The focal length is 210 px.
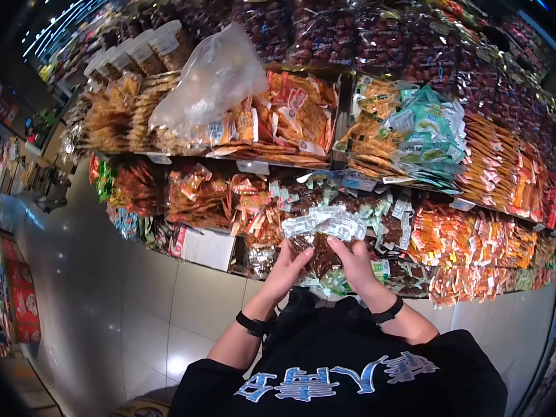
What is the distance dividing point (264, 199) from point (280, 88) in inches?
12.85

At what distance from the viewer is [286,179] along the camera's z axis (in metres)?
0.624

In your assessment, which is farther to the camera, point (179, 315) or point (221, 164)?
point (179, 315)

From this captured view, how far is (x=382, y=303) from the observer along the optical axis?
1.117 ft

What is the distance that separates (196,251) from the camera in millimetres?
863

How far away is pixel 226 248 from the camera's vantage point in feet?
2.860

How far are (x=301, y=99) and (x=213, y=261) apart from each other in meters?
0.710

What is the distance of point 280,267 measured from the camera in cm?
38.5

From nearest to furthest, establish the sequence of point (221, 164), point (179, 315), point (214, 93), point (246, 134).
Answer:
point (214, 93)
point (246, 134)
point (221, 164)
point (179, 315)

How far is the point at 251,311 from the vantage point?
1.211ft

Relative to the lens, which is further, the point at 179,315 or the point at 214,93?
the point at 179,315

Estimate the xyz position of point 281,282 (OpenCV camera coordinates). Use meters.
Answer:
(0.005, 0.131, 0.366)

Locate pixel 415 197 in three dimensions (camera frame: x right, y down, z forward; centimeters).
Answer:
(44.1, -3.5, 58.3)

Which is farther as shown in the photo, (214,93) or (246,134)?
(246,134)

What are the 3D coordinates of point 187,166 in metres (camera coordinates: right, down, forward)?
(-0.326, -0.150, 0.715)

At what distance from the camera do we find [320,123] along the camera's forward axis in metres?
0.447

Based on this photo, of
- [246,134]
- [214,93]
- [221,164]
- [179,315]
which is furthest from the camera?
[179,315]

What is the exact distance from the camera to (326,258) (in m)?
0.367

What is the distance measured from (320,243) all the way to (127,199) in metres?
0.718

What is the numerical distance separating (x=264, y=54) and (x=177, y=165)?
49.7cm

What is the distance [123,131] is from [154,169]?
220 millimetres

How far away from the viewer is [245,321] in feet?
1.198

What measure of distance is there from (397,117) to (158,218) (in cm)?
105.7
